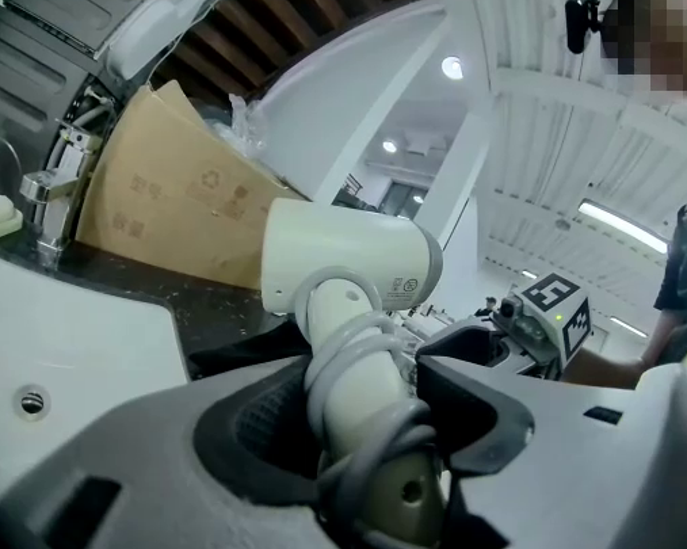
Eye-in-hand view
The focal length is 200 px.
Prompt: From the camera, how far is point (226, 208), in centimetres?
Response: ~35.9 centimetres

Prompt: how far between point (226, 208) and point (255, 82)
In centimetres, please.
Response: ~189.1 centimetres

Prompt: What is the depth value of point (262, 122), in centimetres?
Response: ~44.1 centimetres

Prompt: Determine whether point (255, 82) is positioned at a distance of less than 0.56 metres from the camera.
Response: no

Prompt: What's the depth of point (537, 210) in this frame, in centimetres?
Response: ~212.6 centimetres

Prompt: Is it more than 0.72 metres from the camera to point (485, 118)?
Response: yes

